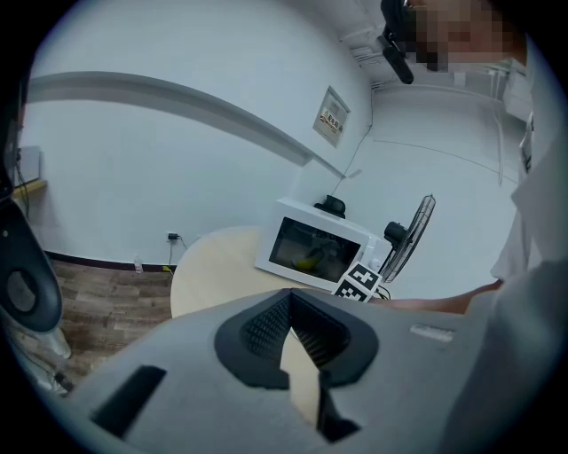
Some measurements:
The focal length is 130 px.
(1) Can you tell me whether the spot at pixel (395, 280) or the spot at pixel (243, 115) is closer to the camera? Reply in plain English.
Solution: From the camera's viewpoint, the closer of the spot at pixel (395, 280) and the spot at pixel (243, 115) is the spot at pixel (243, 115).
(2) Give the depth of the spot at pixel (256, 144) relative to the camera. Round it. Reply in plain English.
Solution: Looking through the camera, the spot at pixel (256, 144) is about 41 inches away.
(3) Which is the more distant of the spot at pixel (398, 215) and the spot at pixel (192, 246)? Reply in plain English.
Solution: Between the spot at pixel (192, 246) and the spot at pixel (398, 215), the one that lies farther from the camera is the spot at pixel (398, 215).
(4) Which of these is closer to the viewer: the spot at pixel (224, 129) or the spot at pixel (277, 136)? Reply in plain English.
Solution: Of the spot at pixel (224, 129) and the spot at pixel (277, 136), the lower depth value goes to the spot at pixel (224, 129).
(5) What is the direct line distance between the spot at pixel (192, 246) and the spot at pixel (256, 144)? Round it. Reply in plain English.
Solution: The 3D distance between the spot at pixel (192, 246) and the spot at pixel (256, 144) comes to 39 inches.
